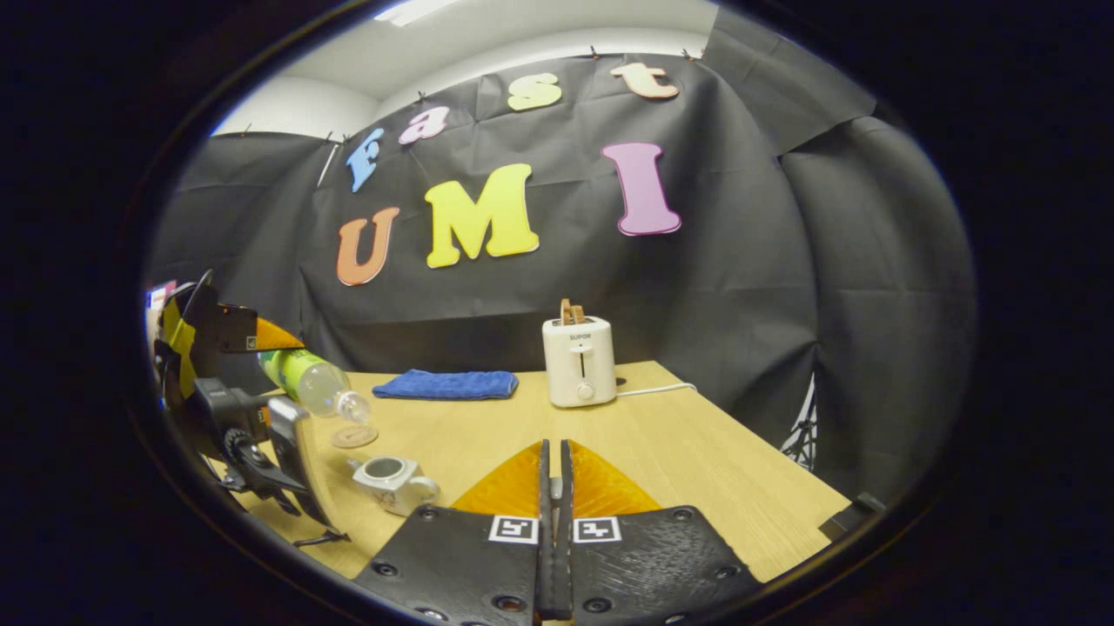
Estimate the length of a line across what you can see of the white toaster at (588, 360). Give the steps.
True span ≈ 12.1 cm
Opposite edges: (545, 364), (613, 358)
Span in the image = √((613 − 545)² + (364 − 358)²) = 68 px
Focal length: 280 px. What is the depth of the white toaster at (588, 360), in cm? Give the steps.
Distance from the camera = focal length × true span / span in the image = 280 × 12.1 / 68 = 49.8 cm
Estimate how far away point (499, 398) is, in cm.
56.0
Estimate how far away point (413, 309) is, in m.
0.764
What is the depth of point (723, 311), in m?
0.612
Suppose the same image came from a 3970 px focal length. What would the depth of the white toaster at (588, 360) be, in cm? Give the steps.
Distance from the camera = focal length × true span / span in the image = 3970 × 12.1 / 68 = 706.4 cm
